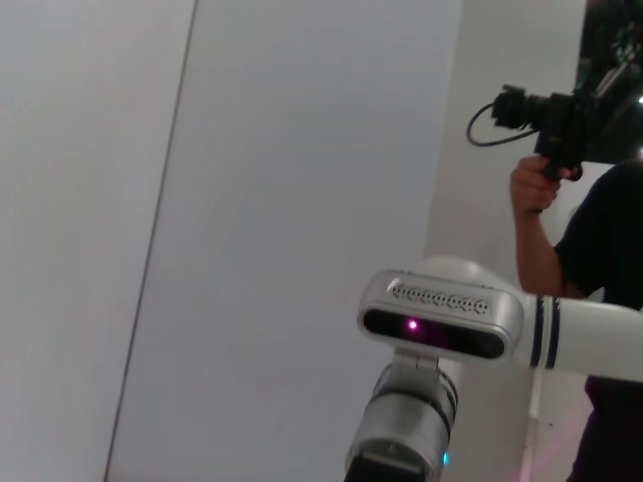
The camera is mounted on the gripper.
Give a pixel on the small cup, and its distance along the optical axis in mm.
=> Small cup not visible.
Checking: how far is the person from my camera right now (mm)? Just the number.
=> 1022
